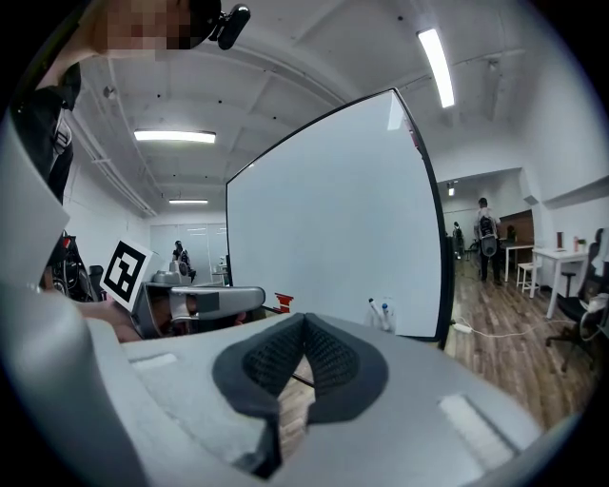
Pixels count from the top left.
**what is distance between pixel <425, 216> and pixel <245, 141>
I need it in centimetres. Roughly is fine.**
375 cm

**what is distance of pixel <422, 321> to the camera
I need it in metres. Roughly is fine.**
0.34 m

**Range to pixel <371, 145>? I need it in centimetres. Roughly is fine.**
42 cm

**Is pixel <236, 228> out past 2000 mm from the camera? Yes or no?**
No

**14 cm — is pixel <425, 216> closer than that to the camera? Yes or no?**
No

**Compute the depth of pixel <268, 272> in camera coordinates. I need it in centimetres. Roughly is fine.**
74 cm

